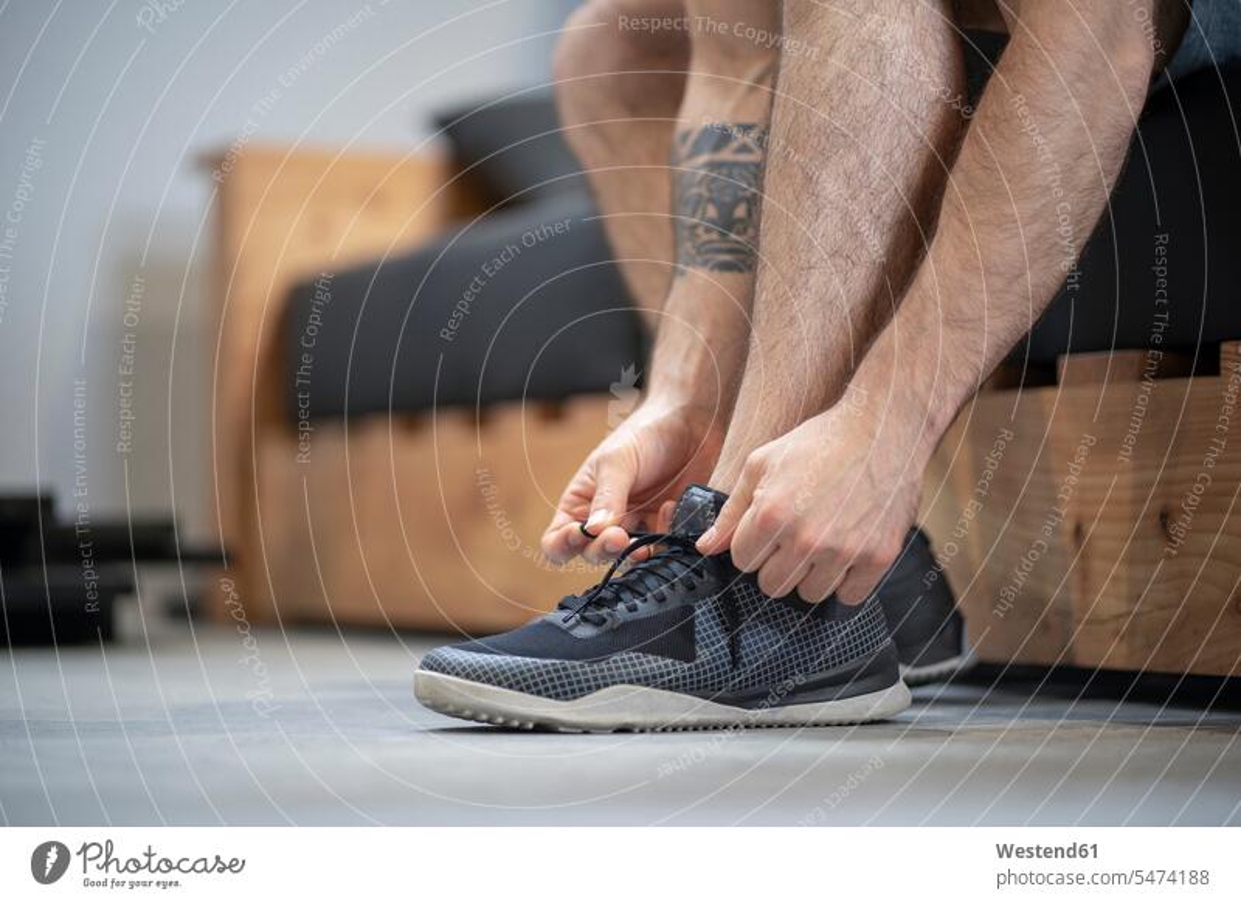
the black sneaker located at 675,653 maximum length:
0.29 metres
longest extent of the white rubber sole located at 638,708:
0.29 metres
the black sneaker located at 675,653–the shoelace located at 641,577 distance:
0.05 metres
